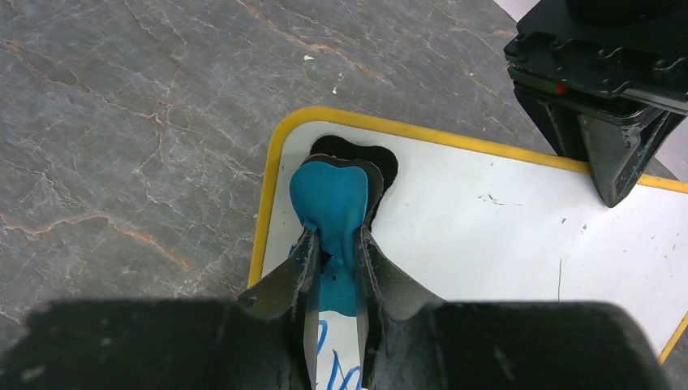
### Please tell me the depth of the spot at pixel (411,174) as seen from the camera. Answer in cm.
Its depth is about 17.0 cm.

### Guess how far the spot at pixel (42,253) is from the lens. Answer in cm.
The spot at pixel (42,253) sits about 24.1 cm away.

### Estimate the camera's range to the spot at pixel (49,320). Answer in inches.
Looks like 1.3 in.

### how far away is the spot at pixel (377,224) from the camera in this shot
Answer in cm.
Depth: 17.6 cm.

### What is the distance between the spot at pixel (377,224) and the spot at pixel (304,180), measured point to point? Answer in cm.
I get 5.4 cm.

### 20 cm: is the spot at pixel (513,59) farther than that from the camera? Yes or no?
No.

